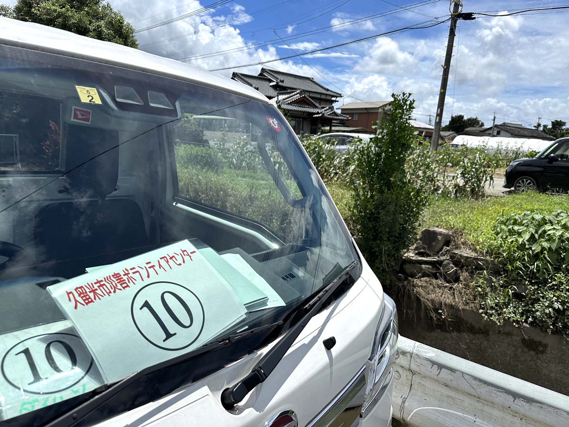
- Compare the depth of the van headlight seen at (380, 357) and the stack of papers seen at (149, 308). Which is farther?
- The van headlight, I'd say.
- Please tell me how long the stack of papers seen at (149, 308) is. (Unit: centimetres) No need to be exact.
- Around 27 cm long.
